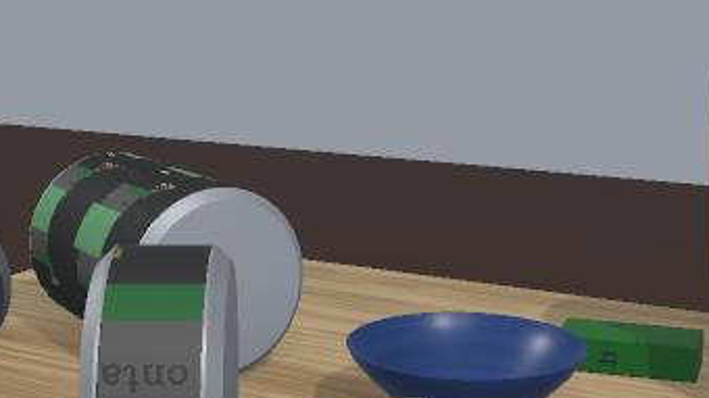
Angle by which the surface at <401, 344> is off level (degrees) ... 48 deg
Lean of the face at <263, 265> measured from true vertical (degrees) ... 0 deg
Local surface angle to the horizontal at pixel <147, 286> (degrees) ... 28 deg
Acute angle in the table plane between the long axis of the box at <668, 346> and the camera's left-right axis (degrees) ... 17 deg
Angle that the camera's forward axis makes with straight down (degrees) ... 79 deg
